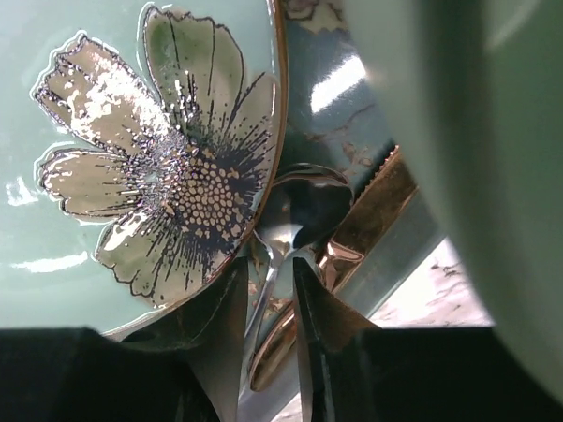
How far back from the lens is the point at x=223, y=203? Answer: It's about 136 mm away.
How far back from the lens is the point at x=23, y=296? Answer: It's about 158 mm away.
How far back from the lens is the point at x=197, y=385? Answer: It's about 66 mm away.
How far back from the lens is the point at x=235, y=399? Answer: It's about 111 mm away.
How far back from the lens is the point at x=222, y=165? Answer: It's about 129 mm away.
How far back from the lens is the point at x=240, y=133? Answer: It's about 123 mm away.
